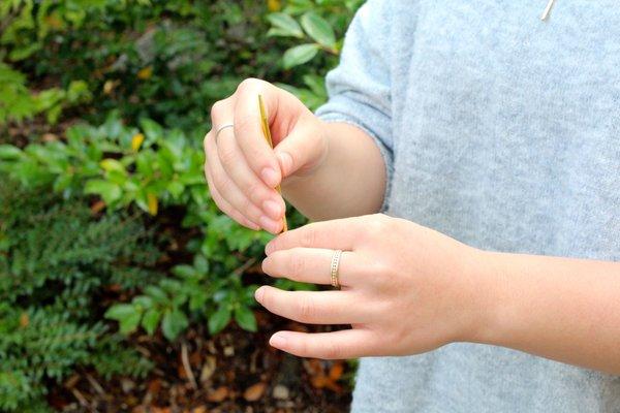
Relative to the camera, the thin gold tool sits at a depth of 69.4 centimetres.
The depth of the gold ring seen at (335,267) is 60.6 centimetres.
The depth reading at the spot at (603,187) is 67.6 centimetres.
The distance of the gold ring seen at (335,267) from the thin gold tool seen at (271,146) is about 12.2 centimetres.
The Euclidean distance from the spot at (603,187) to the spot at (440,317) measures 15.0 centimetres.
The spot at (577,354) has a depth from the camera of 63.3 centimetres.
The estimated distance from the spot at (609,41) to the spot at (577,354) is 20.0 centimetres.
